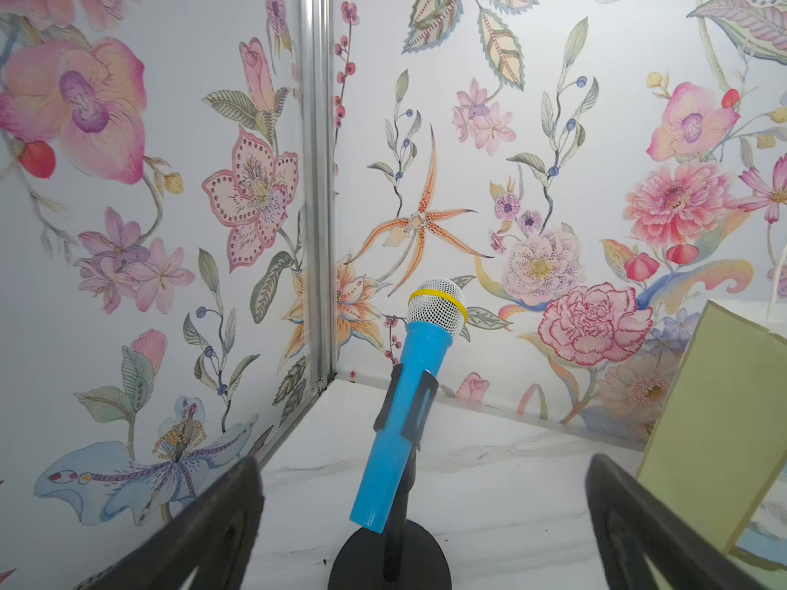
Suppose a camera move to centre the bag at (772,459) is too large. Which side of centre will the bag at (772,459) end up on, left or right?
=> left
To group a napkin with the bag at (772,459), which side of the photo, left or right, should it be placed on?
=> right
